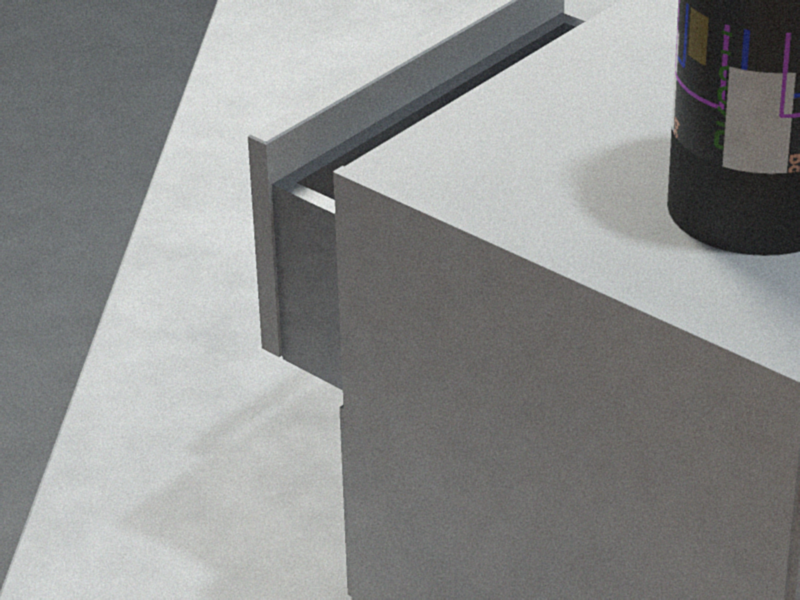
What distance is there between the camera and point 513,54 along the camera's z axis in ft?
3.79

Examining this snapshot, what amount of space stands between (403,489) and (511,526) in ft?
0.22

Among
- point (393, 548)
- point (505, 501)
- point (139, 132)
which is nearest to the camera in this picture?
point (505, 501)

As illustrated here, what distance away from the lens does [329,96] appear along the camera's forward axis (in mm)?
1075

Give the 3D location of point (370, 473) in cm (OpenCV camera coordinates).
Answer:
(-1.4, 8.3, 108.7)

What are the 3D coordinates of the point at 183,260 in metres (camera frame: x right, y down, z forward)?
(-0.136, -0.025, 1.434)

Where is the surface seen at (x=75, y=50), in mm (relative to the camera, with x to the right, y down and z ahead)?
(-487, -375, 3428)

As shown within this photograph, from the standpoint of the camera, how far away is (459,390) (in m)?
1.01

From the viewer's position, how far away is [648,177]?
995 millimetres

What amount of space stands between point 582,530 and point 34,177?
222.7 cm

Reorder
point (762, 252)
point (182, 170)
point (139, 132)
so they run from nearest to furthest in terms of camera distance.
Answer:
point (762, 252) < point (182, 170) < point (139, 132)

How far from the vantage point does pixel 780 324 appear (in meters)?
0.90

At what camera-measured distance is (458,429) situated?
1.03 meters

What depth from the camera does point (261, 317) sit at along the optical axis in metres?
1.10

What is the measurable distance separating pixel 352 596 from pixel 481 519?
127 mm

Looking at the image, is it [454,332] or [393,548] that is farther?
[393,548]

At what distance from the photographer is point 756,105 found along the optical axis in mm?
903

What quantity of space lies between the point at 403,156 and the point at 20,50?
2.50m

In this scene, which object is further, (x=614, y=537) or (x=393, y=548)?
(x=393, y=548)

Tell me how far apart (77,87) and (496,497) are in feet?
7.86

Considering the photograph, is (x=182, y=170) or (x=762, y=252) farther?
(x=182, y=170)

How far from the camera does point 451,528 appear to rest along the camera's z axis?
1063 mm

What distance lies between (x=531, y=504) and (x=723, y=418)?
0.444ft
